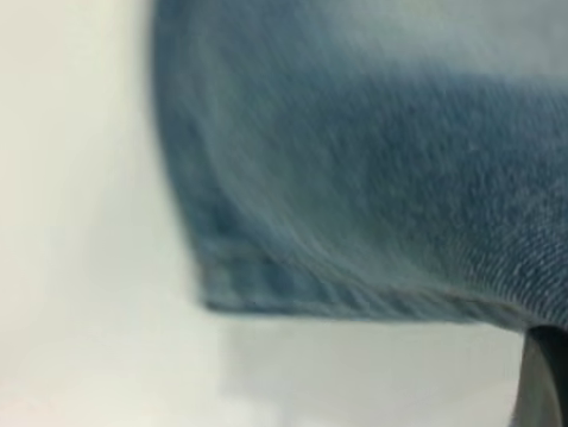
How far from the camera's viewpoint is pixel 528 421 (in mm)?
114

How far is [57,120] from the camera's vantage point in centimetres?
33.8

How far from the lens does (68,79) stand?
336 mm

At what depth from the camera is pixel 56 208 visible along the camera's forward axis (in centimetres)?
33.9

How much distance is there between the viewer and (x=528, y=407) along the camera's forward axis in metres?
0.115

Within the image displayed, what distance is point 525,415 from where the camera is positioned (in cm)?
11.6

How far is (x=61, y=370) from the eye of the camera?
1.105 ft
